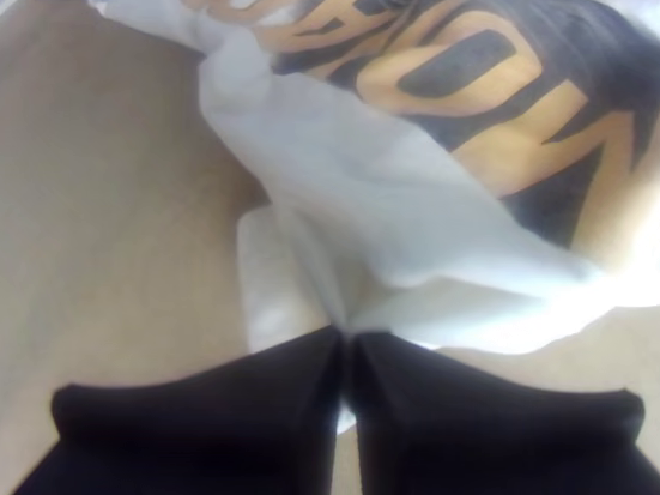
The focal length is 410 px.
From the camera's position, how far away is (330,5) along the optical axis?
0.705 feet

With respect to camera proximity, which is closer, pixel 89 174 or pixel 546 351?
pixel 546 351

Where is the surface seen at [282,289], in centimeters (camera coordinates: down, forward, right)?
(1.6, 15.5, -1.8)

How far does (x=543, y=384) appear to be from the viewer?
0.462 ft

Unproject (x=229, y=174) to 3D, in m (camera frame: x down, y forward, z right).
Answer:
(-0.037, 0.207, -0.052)

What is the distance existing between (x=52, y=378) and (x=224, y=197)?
0.139m

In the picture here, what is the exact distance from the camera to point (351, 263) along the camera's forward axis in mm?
147

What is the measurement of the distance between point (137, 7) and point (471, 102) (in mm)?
272

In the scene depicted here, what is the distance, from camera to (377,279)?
5.68 inches

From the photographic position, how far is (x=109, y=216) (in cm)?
21.0

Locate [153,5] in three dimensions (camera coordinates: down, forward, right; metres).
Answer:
(-0.178, 0.249, -0.135)

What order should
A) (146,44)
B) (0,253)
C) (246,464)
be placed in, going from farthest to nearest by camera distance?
1. (146,44)
2. (0,253)
3. (246,464)

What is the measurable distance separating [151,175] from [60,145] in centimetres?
10.4

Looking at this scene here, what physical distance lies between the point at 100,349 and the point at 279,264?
108 mm

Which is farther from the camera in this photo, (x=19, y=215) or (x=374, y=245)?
(x=19, y=215)

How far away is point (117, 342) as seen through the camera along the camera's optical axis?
0.179 metres

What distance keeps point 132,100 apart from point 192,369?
0.189 metres

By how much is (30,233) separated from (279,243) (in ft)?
0.614

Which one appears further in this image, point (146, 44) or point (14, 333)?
point (146, 44)

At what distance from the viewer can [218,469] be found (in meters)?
0.039

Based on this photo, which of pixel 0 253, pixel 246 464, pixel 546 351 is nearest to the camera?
pixel 246 464

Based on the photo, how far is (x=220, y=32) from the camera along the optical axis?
0.215 m

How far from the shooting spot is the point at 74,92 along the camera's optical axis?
27.0cm
